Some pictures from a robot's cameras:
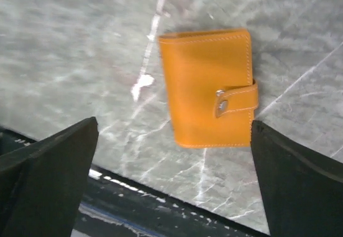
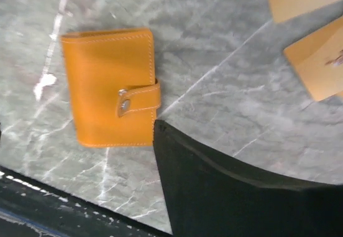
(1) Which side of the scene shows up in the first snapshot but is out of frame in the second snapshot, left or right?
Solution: left
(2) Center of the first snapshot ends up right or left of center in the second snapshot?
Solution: left
